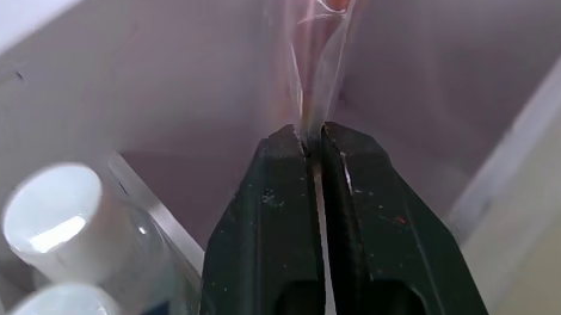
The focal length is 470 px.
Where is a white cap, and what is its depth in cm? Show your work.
Position in the image: (66, 226)
Endpoints: (26, 261), (109, 195)
Size in pixels = √((109 − 26)² + (261 − 195)²) = 106 px
Actual size ≈ 2.2 cm
Depth = focal length × actual size ÷ size in pixels = 470 × 2.2 ÷ 106 = 9.8 cm
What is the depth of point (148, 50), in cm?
15.4
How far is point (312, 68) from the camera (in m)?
0.094
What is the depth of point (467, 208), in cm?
7.2
